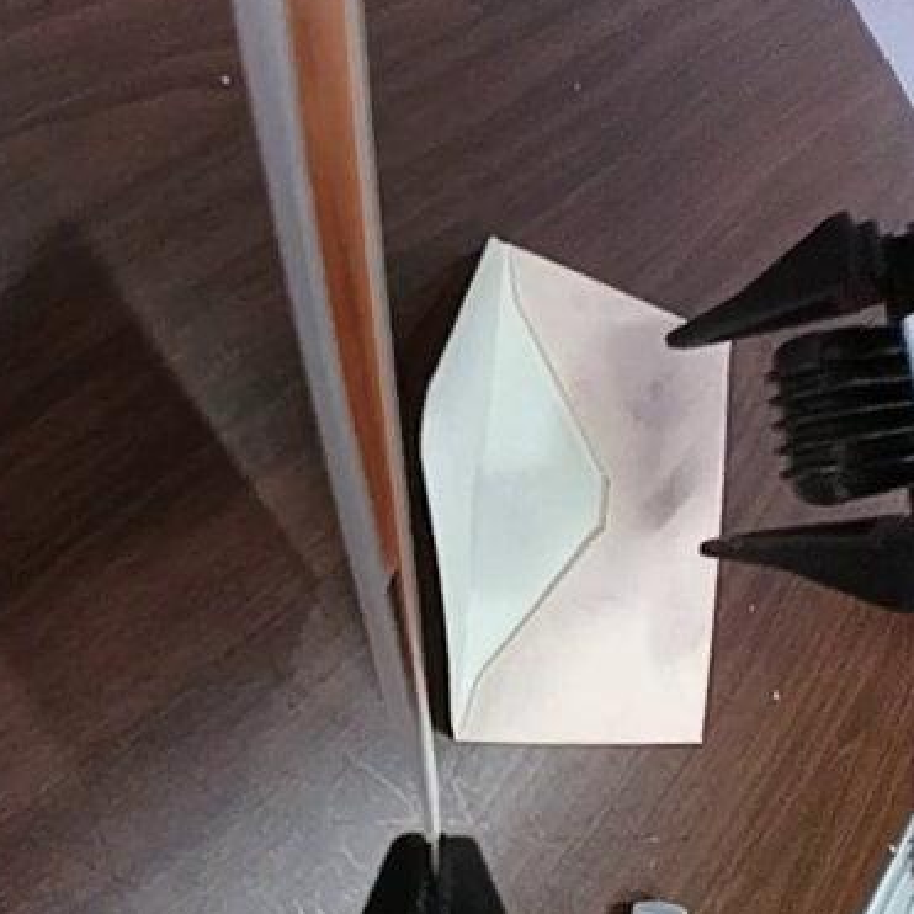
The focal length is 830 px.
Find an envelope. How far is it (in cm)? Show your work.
Position in the image: (570, 434)
Endpoints: (557, 742), (581, 277)
Size in pixels = √((581 - 557)² + (742 - 277)²) = 466 px
Actual size ≈ 16.1 cm
Depth = focal length × actual size / size in pixels = 830 × 16.1 / 466 = 28.7 cm
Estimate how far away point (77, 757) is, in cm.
18.2
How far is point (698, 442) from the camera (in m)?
0.311
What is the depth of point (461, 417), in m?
0.256
